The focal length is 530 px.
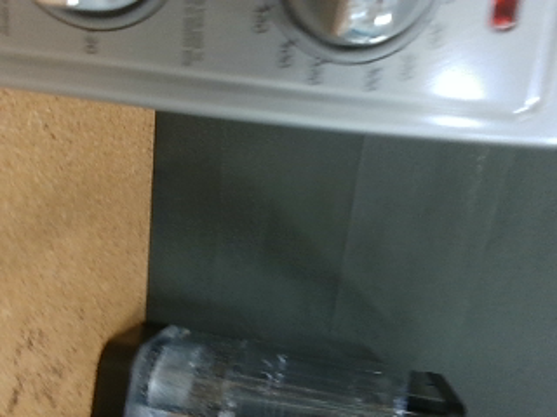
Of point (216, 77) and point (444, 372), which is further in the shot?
point (444, 372)

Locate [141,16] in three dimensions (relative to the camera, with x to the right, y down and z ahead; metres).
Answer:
(-0.035, -0.046, 0.129)

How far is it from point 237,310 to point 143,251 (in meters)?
0.115

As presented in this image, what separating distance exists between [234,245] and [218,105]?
40.4cm

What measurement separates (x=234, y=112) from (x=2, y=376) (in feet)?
0.874

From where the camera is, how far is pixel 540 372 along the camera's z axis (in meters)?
0.526

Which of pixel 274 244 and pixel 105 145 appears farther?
pixel 274 244

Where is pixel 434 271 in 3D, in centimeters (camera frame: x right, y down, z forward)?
(14.0, 6.2, 50.6)

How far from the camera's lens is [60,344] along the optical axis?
38.0 cm

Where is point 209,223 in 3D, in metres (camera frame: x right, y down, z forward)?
(-0.076, 0.017, 0.526)

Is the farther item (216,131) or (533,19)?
(216,131)

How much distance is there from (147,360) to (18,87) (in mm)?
374

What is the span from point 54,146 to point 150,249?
8.85 inches

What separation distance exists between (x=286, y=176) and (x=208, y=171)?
0.076 metres

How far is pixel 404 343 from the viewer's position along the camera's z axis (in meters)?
0.544

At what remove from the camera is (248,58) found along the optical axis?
130 millimetres

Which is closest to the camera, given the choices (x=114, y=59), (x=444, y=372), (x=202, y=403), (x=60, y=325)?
(x=114, y=59)

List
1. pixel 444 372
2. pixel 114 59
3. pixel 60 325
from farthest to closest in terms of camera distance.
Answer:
pixel 444 372, pixel 60 325, pixel 114 59

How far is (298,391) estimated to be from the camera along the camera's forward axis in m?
0.525

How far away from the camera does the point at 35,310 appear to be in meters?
0.342

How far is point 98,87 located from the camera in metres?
0.133

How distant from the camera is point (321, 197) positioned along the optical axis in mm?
499

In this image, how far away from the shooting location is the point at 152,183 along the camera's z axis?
0.521 meters
